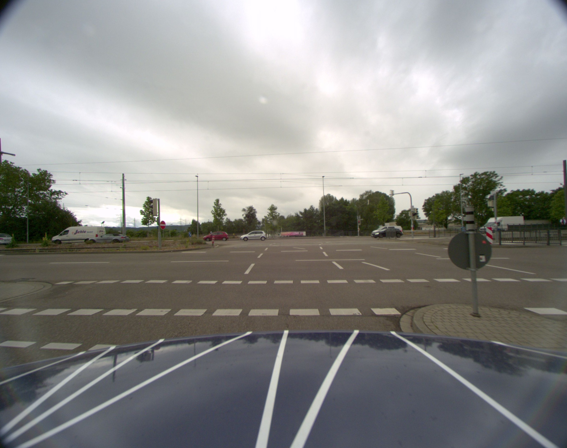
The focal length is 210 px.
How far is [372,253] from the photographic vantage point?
11.7m

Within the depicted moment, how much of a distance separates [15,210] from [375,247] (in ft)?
187

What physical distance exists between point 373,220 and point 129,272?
220 feet

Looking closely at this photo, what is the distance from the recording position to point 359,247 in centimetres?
1508

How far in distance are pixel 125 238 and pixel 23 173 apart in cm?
2702

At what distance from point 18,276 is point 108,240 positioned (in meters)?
23.0

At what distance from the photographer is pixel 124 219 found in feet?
126

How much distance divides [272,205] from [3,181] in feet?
149

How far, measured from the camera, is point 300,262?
378 inches

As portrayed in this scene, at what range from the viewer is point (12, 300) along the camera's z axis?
5.00 metres

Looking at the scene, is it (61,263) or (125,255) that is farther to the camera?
(125,255)

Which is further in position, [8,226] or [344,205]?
[344,205]

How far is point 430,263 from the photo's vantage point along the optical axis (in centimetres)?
864

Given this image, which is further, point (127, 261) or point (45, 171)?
point (45, 171)

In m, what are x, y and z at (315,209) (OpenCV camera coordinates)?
(11.27, -5.07, 71.69)

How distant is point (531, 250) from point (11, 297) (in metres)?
21.7

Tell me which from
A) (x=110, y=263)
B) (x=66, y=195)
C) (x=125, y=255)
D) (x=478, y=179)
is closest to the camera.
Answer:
(x=110, y=263)

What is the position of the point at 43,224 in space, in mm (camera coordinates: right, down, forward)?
(-40907, 170, 36211)

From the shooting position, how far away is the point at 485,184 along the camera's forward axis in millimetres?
58897

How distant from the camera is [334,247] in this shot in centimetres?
1567

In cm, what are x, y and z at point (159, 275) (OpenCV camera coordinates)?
(-433, 181, 729)

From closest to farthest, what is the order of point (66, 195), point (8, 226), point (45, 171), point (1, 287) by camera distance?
point (1, 287)
point (8, 226)
point (45, 171)
point (66, 195)

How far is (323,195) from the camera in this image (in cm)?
4229
